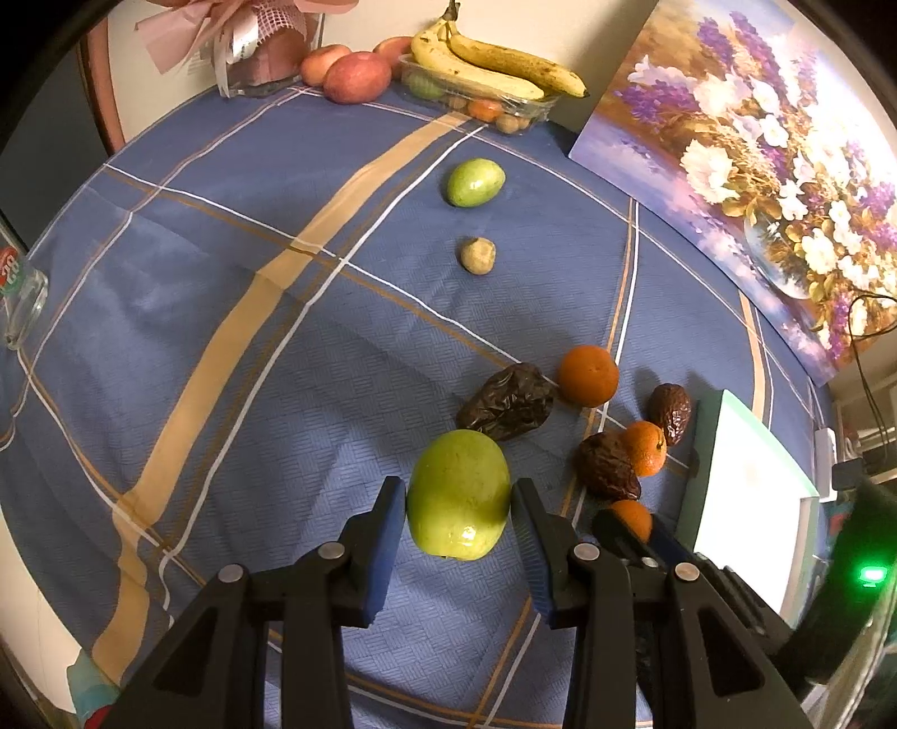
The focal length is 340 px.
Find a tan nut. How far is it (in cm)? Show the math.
Pixel: (478, 255)
Edge pixels: (457, 256), (496, 256)
Size in the image = 496 - 457 = 39 px
True size ≈ 2.6 cm
Distance = focal length * true size / size in the image = 340 * 2.6 / 39 = 22.7 cm
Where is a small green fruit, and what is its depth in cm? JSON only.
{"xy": [475, 183], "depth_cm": 22.0}
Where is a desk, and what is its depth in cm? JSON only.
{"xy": [225, 337], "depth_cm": 17.0}
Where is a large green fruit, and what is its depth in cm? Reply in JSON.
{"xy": [458, 494], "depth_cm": 11.2}
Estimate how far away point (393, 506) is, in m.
0.106
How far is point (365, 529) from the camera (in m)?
0.091
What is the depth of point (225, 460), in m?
0.151
